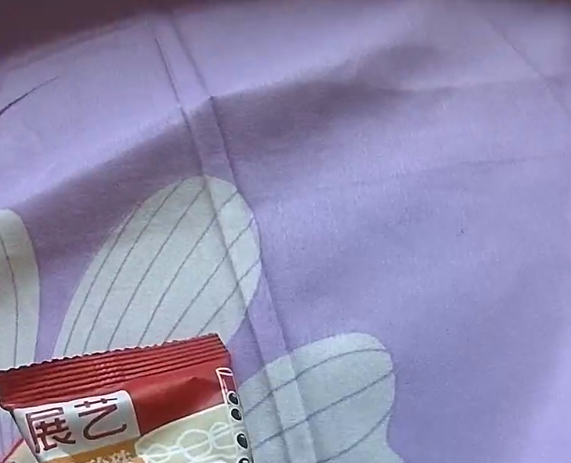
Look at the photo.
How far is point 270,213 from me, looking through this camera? Looks like 16.1 cm.
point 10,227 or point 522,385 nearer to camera point 522,385
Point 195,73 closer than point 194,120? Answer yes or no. No
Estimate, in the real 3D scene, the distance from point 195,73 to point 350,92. Looks like 7.0 cm.
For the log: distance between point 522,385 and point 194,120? About 14.2 cm, straight-line.
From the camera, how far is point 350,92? 19.1 cm or so.
